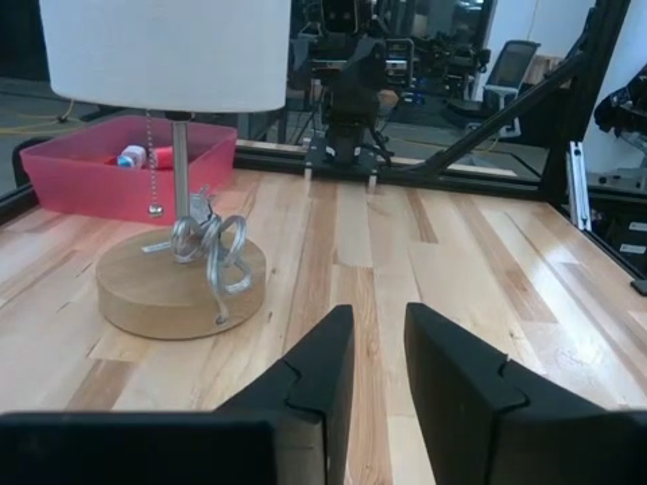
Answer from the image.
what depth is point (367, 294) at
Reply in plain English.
Its depth is about 43.0 cm.
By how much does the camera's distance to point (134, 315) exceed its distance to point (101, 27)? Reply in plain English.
Something like 8.3 cm.
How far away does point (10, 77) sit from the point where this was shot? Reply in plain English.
Roughly 464.0 cm.
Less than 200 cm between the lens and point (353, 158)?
Yes.
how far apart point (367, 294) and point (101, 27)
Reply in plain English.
Somewhere around 30.0 cm.
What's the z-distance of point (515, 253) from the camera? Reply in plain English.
Around 54.3 cm.
